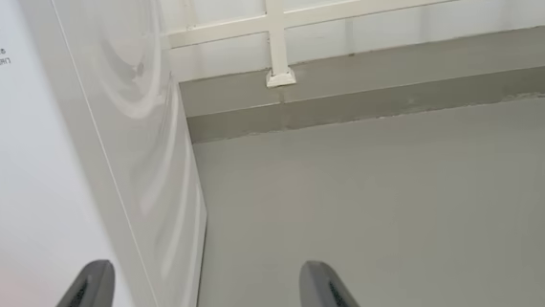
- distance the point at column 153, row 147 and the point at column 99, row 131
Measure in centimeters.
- Estimated: 16.8cm.
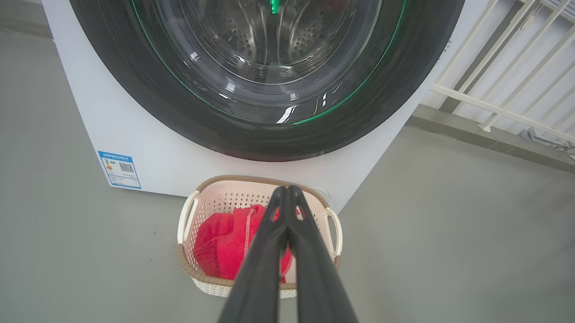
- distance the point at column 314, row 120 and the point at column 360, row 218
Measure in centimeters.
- Estimated: 42.0cm.
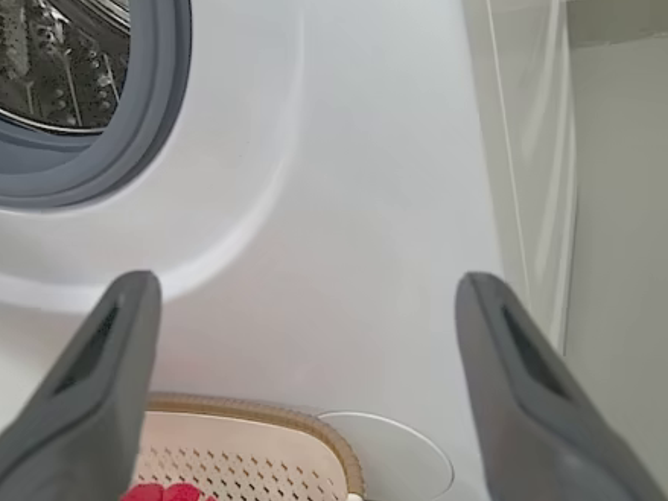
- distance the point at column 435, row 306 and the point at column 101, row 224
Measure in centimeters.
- Estimated: 22.2cm.
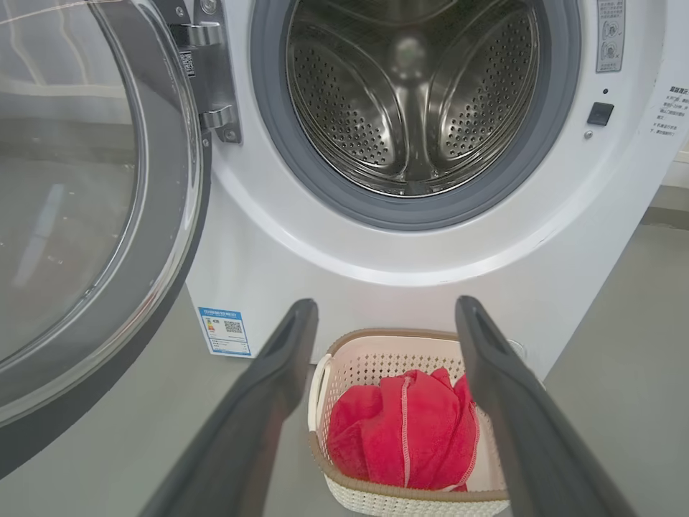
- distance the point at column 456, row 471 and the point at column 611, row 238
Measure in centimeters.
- Estimated: 33.3cm.
